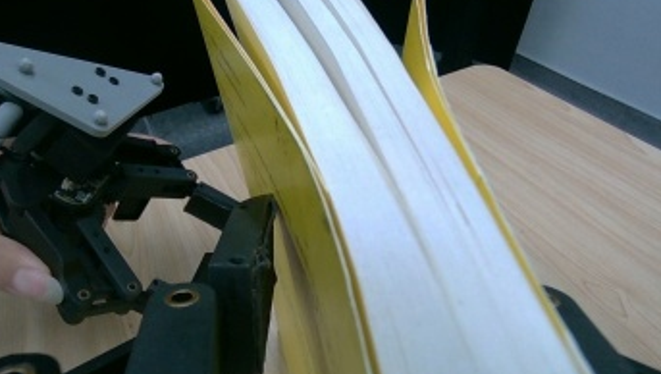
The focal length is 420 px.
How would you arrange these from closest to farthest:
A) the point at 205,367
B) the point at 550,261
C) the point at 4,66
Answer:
1. the point at 205,367
2. the point at 4,66
3. the point at 550,261

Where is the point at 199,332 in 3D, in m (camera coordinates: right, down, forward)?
(-0.019, 0.021, 0.059)

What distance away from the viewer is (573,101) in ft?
5.028

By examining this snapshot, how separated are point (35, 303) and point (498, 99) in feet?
1.593

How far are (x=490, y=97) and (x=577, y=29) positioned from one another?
1221 millimetres

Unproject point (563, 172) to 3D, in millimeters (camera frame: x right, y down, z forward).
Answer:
(209, -13, 391)

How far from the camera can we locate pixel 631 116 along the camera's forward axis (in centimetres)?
140.6

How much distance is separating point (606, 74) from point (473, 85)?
1.198 m

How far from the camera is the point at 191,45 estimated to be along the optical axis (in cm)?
125.5

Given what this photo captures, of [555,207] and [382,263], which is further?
[555,207]

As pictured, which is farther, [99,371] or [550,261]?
[550,261]

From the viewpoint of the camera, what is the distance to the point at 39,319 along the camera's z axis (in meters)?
0.280

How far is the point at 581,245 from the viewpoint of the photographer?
32.9 cm

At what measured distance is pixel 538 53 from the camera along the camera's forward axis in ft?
5.235

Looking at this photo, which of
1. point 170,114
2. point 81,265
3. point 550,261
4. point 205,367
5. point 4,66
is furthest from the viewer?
point 170,114

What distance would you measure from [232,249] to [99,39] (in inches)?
48.65

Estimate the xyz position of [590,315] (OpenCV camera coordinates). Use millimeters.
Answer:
(171, 85, 284)

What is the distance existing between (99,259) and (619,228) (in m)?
0.368

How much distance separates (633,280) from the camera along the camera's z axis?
30.5cm

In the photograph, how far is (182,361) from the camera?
54 millimetres

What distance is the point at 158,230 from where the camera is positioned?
345 mm
